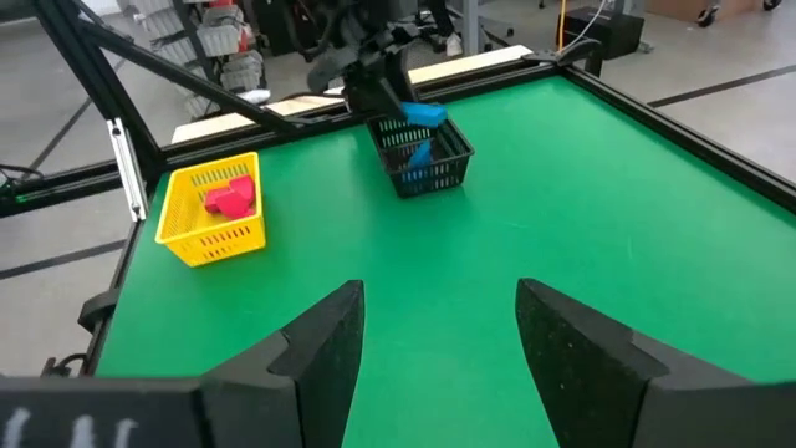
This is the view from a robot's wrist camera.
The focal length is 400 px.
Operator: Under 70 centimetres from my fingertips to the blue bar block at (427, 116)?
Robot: yep
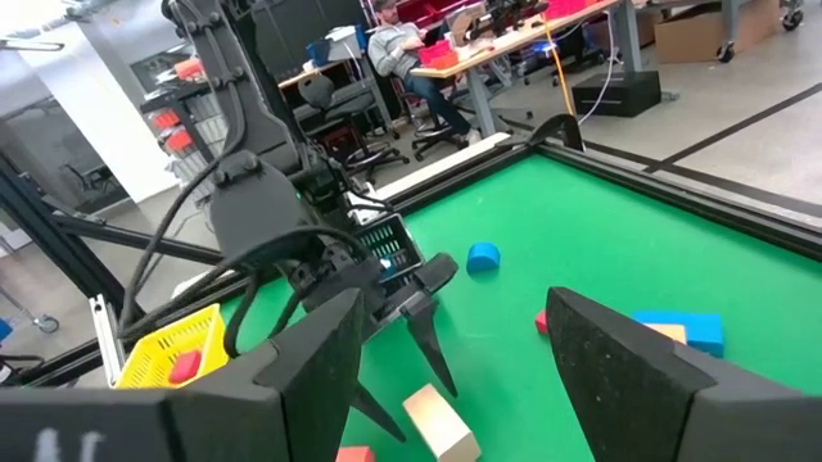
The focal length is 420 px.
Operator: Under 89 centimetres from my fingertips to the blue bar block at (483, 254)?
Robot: yep
